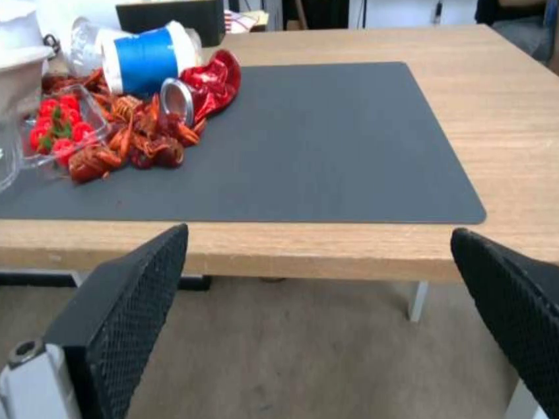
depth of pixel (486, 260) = 96mm
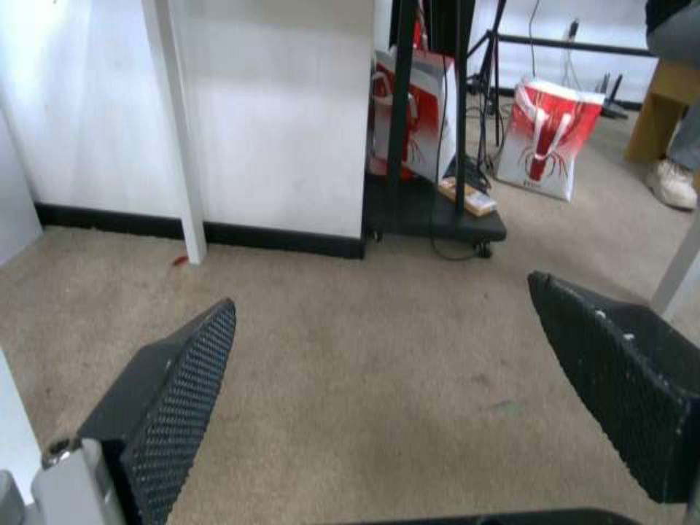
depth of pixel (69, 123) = 859mm
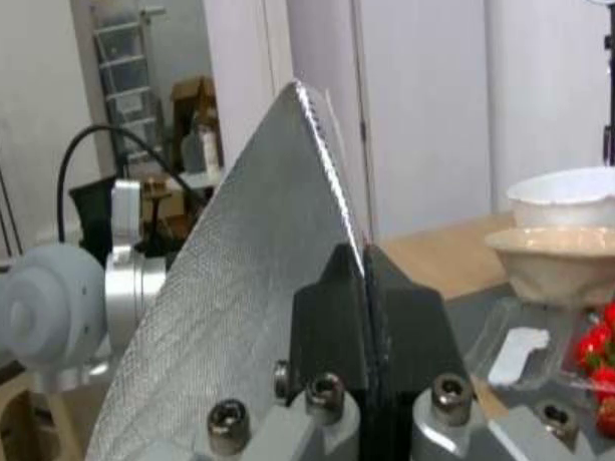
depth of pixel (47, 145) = 2938mm
